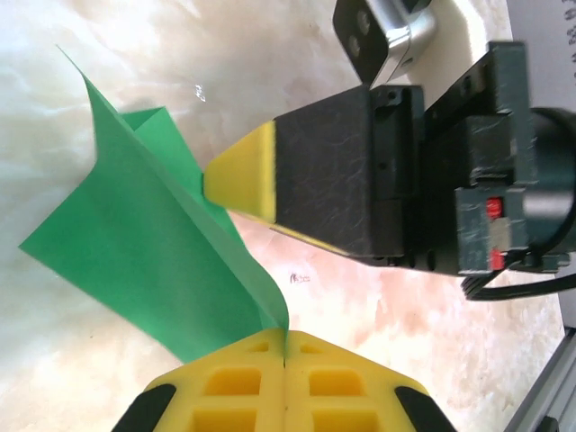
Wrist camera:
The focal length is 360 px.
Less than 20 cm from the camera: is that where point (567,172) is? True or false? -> true
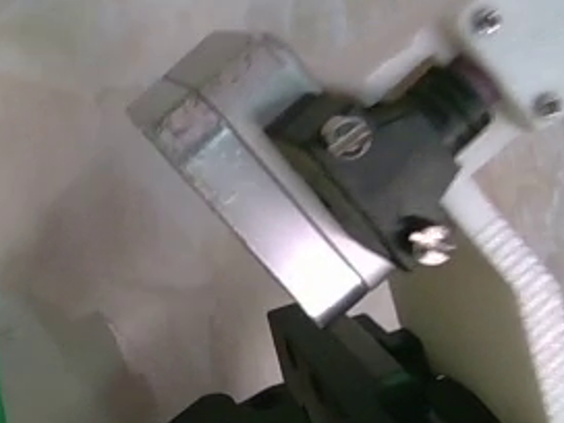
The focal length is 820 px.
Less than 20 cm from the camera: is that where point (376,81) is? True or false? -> true
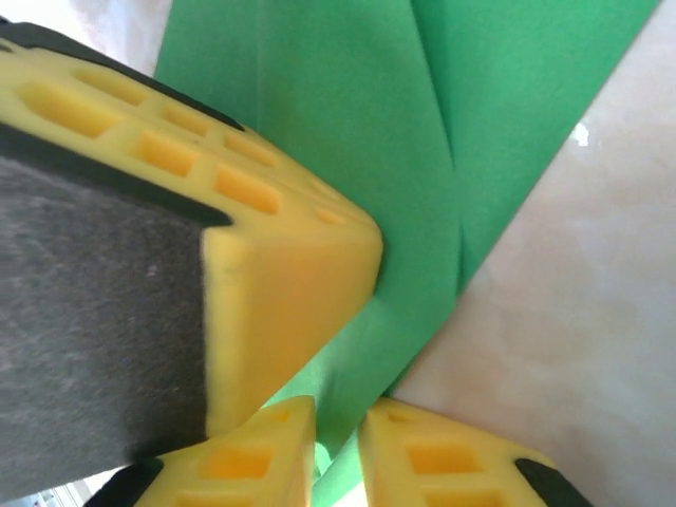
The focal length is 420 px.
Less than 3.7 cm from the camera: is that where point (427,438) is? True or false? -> false
